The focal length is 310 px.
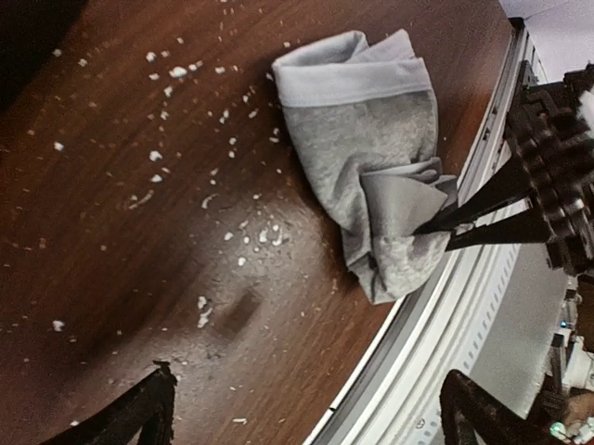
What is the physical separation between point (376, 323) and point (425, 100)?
142 millimetres

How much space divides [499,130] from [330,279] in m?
0.270

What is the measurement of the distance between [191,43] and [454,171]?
0.689 feet

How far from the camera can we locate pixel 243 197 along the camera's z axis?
140 mm

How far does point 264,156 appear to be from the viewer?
14.4cm

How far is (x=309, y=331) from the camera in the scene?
16.3 centimetres

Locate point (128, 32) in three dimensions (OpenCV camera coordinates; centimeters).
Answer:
(-7.9, -8.9, 10.4)

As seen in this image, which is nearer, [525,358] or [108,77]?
[108,77]

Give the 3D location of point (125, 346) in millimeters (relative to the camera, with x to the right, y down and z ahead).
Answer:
(-77, 49, 113)

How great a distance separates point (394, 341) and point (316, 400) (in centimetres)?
7.8

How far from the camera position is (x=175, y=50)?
0.117 m

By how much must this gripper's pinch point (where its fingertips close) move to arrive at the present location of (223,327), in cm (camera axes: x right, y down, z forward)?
(-3.9, -0.8, 4.4)

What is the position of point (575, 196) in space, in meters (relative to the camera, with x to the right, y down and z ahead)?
(0.072, -0.009, 0.062)

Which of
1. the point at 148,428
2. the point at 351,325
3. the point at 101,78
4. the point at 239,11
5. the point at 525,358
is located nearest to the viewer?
the point at 148,428

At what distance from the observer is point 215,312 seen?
0.442ft

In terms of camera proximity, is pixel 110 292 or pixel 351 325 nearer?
pixel 110 292

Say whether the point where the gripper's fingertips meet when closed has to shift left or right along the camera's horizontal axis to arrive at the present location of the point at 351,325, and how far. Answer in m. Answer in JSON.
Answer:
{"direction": "right", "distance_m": 0.026}

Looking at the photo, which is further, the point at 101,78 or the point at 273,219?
the point at 273,219

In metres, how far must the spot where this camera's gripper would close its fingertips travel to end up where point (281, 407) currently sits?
0.079

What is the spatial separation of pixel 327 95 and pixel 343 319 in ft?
0.399

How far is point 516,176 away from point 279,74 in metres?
0.125

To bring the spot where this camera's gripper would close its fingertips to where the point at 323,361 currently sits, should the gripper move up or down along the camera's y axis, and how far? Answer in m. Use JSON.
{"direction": "down", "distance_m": 0.022}

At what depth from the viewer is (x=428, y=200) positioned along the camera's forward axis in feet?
0.540

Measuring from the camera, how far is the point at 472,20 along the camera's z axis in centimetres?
26.3

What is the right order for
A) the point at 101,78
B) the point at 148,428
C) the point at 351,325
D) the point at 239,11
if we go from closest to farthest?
the point at 148,428 → the point at 101,78 → the point at 239,11 → the point at 351,325

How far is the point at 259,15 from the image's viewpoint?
0.137 meters

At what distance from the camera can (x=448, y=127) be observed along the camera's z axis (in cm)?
22.7
